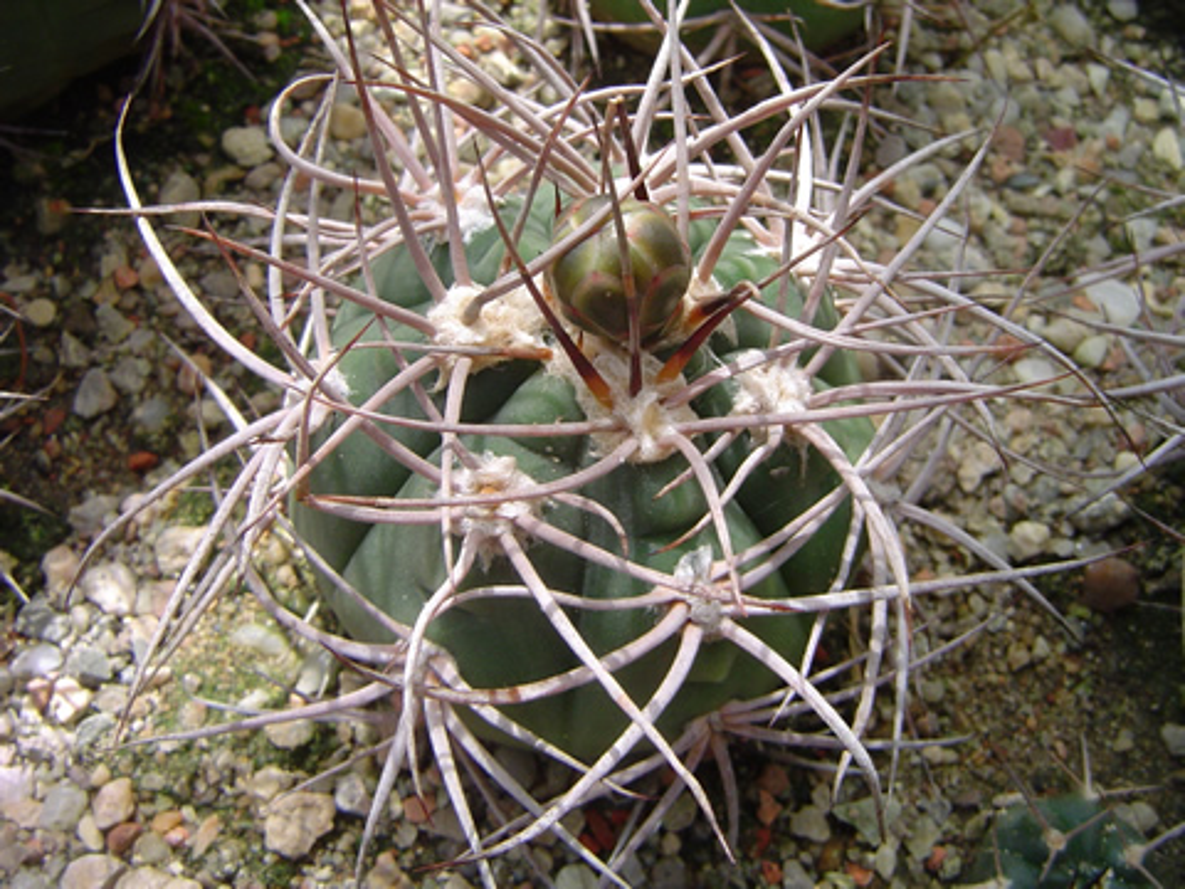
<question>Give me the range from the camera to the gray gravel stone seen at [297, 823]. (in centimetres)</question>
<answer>around 29.4 cm</answer>
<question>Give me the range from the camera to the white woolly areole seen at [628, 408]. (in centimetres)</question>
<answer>around 23.2 cm</answer>
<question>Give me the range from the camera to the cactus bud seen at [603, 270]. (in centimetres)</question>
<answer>around 21.8 cm</answer>
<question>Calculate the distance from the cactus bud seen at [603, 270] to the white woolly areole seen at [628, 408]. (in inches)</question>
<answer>around 0.9 in</answer>
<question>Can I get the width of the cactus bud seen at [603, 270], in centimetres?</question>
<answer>around 1.9 cm</answer>
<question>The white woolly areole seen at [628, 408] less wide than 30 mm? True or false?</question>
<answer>true</answer>
